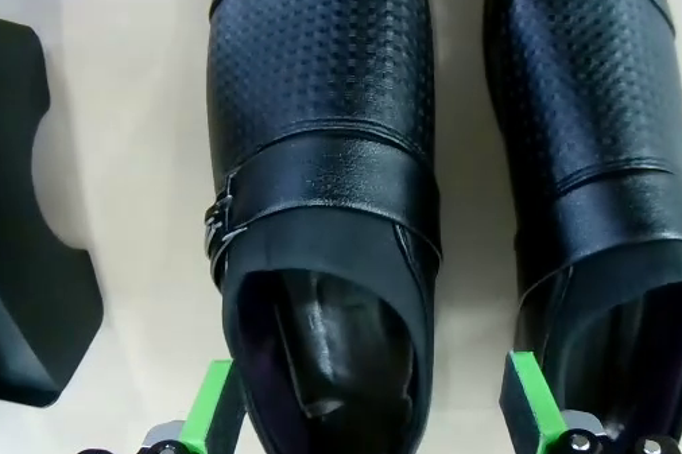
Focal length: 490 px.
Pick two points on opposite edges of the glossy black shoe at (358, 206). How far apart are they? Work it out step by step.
True size ≈ 7.1 cm
Endpoints: (213, 206), (437, 206)
Size in the image = 437 − 213 = 224 px
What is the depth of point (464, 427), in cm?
25.8
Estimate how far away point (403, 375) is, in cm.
15.9
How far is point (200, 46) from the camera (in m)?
0.202
